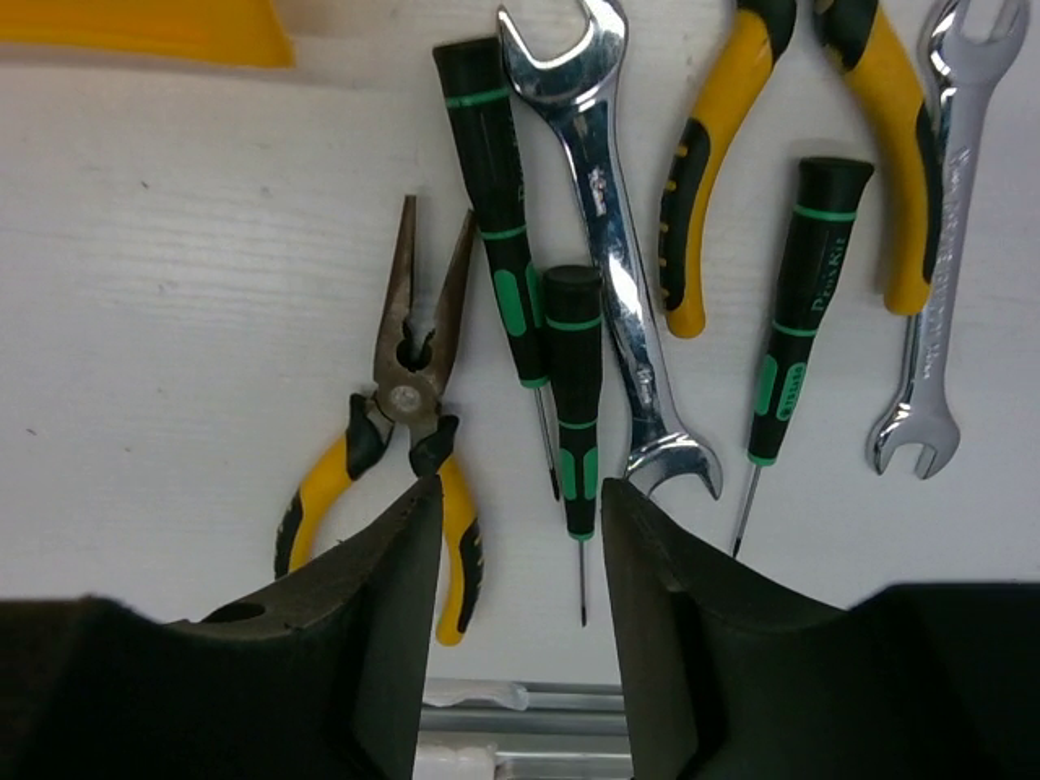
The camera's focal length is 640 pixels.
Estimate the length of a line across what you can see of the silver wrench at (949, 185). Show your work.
Actual span ≈ 12.0 cm
Endpoints: (907, 443), (973, 41)
Span in pixels = sqrt((973 - 907)^2 + (443 - 41)^2) = 407 px
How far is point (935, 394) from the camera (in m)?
0.207
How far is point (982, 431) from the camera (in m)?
0.218
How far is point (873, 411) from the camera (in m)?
0.215
